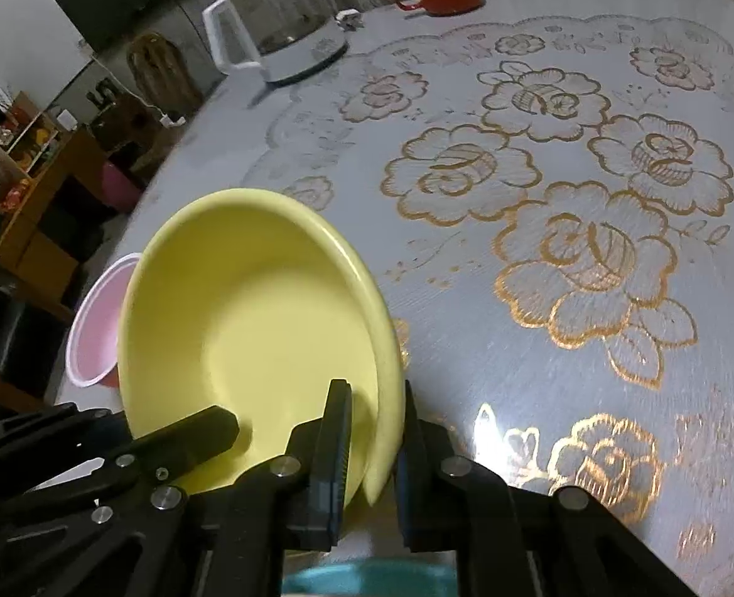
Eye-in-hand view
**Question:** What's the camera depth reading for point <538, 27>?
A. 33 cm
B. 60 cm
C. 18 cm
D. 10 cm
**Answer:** A. 33 cm

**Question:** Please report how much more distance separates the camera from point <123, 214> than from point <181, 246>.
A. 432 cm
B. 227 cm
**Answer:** B. 227 cm

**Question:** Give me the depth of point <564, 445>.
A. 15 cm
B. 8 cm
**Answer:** A. 15 cm

